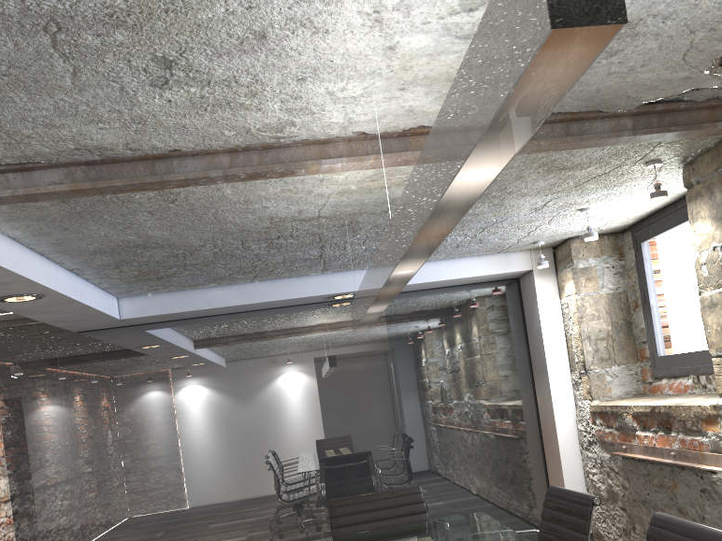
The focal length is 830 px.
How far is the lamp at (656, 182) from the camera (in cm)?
359.4
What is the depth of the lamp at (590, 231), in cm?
445.4
